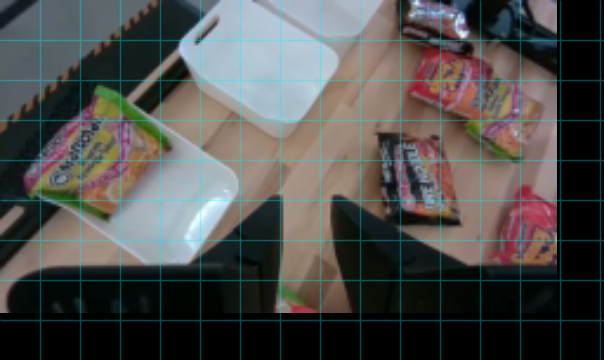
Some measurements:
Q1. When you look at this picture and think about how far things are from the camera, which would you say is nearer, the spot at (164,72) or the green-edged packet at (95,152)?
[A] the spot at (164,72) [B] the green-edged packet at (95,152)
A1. [B]

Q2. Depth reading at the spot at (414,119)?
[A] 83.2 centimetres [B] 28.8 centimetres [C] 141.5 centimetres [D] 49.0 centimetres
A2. [D]

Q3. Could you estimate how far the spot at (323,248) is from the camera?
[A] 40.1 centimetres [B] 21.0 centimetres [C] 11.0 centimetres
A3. [A]

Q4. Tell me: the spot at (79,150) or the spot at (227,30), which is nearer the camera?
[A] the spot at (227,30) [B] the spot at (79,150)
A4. [B]

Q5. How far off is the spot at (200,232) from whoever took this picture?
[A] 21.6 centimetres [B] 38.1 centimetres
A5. [B]

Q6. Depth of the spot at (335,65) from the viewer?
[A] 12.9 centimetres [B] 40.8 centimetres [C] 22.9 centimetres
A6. [B]

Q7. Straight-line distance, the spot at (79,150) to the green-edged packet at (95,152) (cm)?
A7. 1.4 centimetres.

